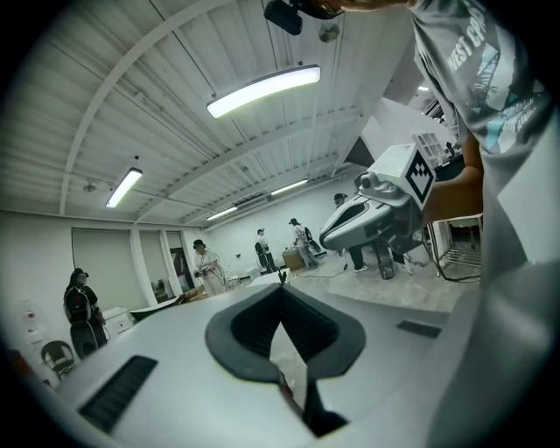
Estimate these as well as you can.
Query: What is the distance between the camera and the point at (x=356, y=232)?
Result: 142 millimetres
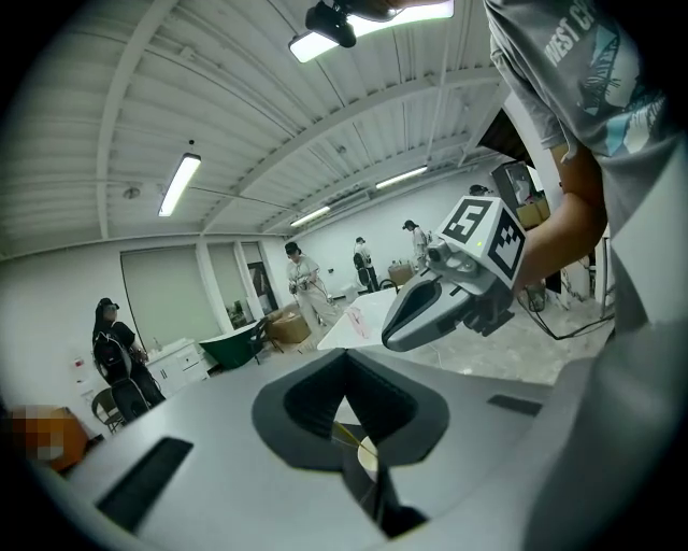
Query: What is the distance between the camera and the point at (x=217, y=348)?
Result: 2234 millimetres
